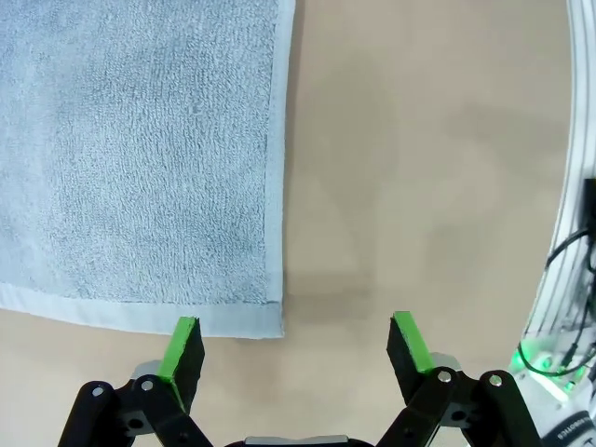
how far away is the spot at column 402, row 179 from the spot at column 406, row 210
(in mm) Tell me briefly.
Best guess: 15 mm.
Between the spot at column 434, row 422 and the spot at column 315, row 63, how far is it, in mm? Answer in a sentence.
I get 138 mm.
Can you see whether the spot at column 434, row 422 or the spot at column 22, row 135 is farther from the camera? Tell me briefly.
The spot at column 22, row 135, by depth.
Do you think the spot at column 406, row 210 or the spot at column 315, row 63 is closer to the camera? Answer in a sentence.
The spot at column 315, row 63 is closer.
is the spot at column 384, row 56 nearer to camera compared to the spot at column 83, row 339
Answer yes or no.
yes
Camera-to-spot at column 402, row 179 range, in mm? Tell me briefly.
151 mm, roughly.
